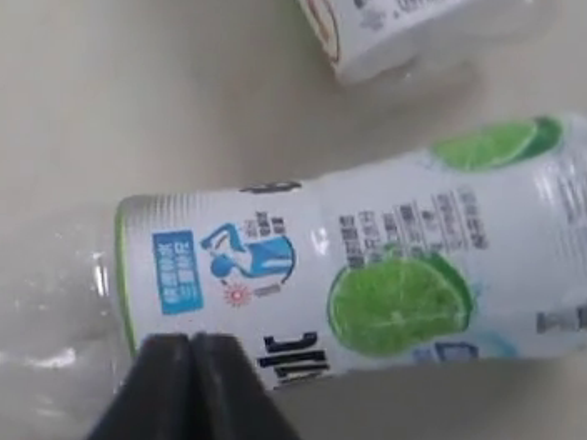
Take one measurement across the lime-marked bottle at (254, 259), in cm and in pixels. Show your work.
True size ≈ 5.6 cm
Endpoints: (243, 189), (274, 387)
Size in pixels = √((274 − 243)² + (387 − 189)²) = 200 px
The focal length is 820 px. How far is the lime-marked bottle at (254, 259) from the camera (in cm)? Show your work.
Depth = focal length × true size / size in pixels = 820 × 5.6 / 200 = 23.0 cm
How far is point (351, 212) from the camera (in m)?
0.224
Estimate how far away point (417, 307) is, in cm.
21.7
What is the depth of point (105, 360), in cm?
22.7
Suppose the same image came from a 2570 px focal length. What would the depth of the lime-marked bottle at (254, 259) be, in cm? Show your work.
Depth = focal length × true size / size in pixels = 2570 × 5.6 / 200 = 72.0 cm
